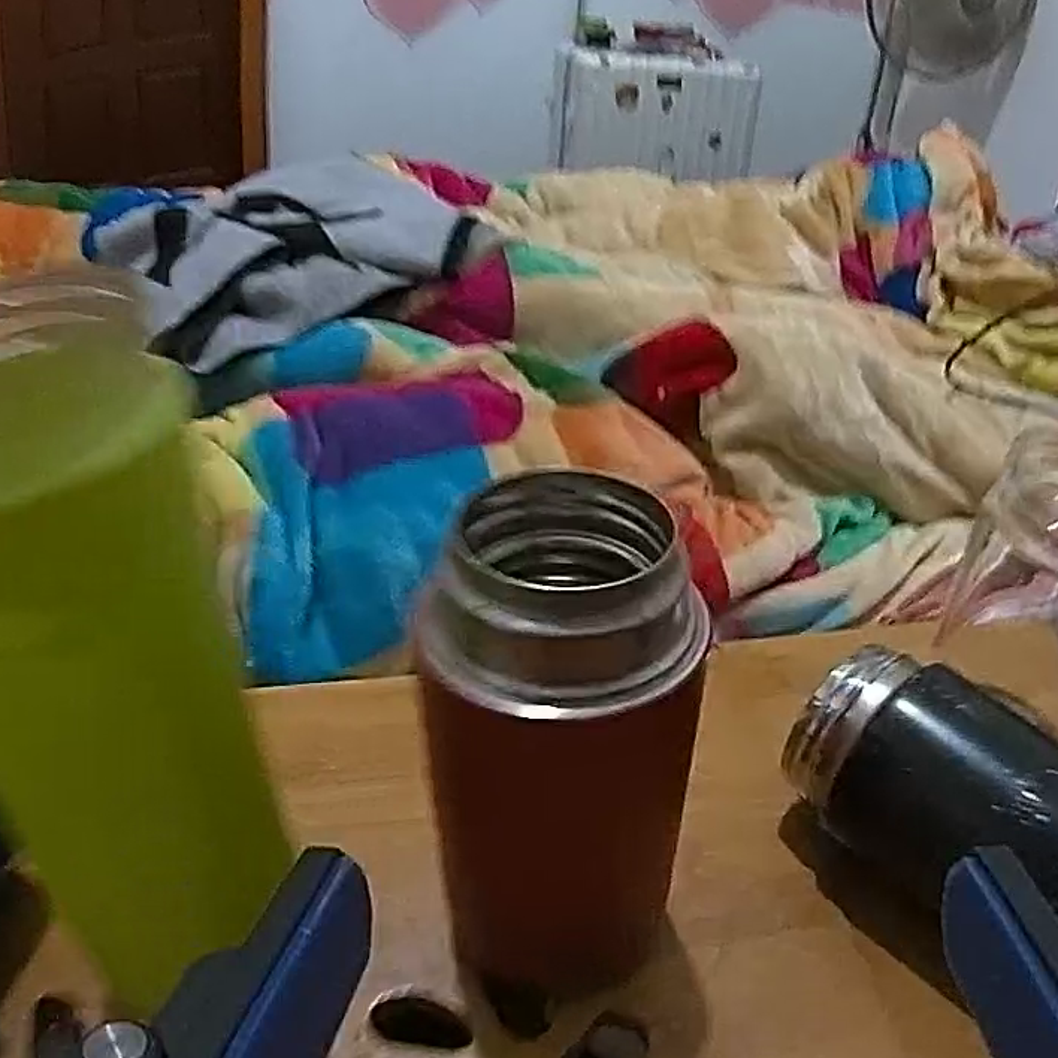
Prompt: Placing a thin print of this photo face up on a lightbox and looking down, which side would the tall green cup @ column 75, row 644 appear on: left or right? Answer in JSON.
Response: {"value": "left"}

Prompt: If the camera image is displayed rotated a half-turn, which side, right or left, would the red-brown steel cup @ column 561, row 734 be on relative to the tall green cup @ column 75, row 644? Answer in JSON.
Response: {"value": "left"}

